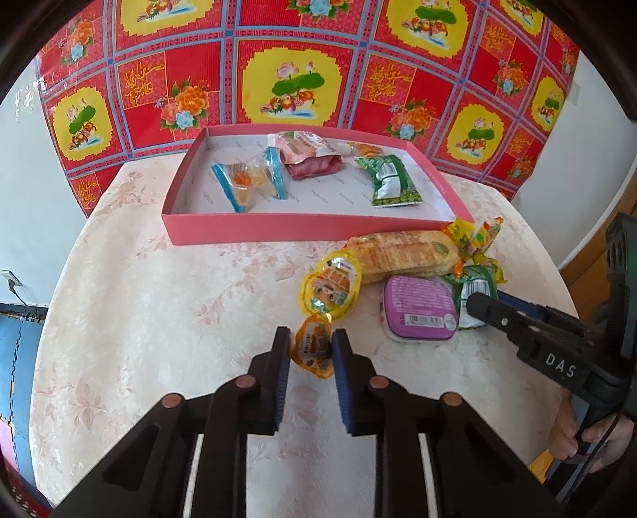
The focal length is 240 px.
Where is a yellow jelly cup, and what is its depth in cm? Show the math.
Location: (330, 288)
Opposite edges: (304, 278), (360, 288)
Apparent size = √((360 - 304)² + (288 - 278)²) = 57 px
Physical size ≈ 3.6 cm
Distance from the camera = focal length · physical size / apparent size = 240 · 3.6 / 57 = 15.2 cm
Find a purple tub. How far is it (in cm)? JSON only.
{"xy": [417, 313], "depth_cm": 14.8}
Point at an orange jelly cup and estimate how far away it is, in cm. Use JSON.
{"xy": [314, 350], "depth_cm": 10.7}
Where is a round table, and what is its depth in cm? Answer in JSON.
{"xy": [139, 318], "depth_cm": 13.5}
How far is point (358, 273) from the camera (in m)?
0.150
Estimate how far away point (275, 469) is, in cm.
9.8
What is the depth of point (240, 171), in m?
0.191
